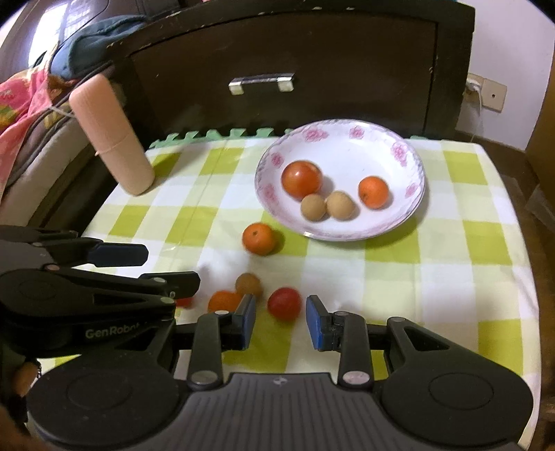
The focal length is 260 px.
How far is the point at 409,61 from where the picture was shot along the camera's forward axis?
23.2cm

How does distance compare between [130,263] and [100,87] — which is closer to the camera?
[130,263]

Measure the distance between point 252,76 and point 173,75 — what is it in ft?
0.451

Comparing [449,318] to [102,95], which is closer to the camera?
[449,318]

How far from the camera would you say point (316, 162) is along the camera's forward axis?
0.310m

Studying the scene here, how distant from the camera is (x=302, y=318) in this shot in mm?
219

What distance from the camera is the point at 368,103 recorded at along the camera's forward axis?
0.994 ft

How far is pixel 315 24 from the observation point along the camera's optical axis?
22.9 cm

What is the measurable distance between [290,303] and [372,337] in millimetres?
124

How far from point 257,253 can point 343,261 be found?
8.4 centimetres

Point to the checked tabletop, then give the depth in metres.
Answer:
(450,270), 0.209 metres

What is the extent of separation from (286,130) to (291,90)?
0.078 m

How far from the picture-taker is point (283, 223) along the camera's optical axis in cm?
23.8

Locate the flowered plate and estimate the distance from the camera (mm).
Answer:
(409, 163), 256 mm

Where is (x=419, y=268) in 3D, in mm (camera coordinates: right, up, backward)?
(134, -26, -219)

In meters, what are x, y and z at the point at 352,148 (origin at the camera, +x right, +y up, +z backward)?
(0.095, 0.118, -0.309)

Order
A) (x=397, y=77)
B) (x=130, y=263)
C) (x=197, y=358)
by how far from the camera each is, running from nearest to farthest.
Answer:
(x=197, y=358) < (x=130, y=263) < (x=397, y=77)

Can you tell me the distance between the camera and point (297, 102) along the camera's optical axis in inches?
13.12

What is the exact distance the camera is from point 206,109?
0.379m

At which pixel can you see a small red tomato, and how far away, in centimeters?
(284,303), 20.9 centimeters
